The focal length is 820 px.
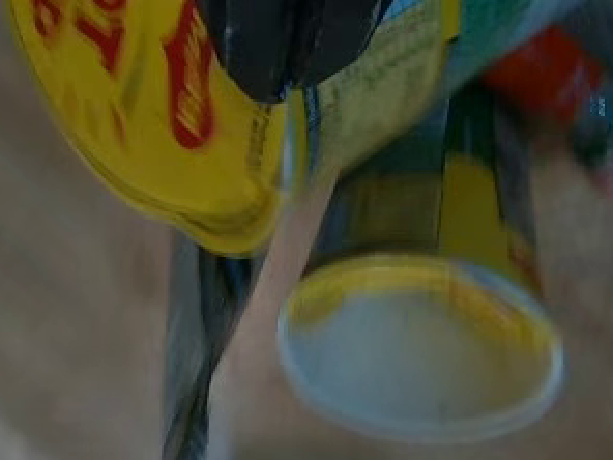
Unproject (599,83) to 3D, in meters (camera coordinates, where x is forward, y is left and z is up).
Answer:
(0.278, -0.096, 0.048)

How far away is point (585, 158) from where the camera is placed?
0.290m

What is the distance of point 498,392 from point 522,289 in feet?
0.166

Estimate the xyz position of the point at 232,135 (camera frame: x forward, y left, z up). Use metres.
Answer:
(0.145, 0.013, 0.017)

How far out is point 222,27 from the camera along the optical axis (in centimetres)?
8.4

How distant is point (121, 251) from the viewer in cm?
43.0

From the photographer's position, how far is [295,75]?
9.4 centimetres

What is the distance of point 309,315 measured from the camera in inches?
10.43

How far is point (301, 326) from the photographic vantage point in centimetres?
26.5

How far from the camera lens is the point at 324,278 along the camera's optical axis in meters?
0.254

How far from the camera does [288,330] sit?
0.261 meters

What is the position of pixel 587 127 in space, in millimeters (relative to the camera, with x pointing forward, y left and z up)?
(282, -93, 35)

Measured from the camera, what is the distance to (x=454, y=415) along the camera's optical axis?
280mm

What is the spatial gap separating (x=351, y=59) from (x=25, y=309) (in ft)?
1.495
